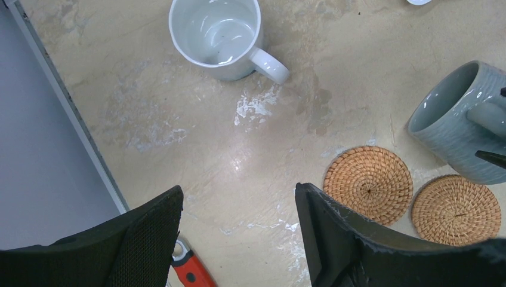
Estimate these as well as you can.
### To drag a cursor across this photo from the grey mug seen at (457, 119) to the white mug seen at (215, 26), which way would you move the mouse, right or left?
A: left
B: right
A

### Is it accurate to tell a viewer of this photo that the white mug seen at (215, 26) sits on the right side of the grey mug seen at (457, 119)?
A: yes
B: no
B

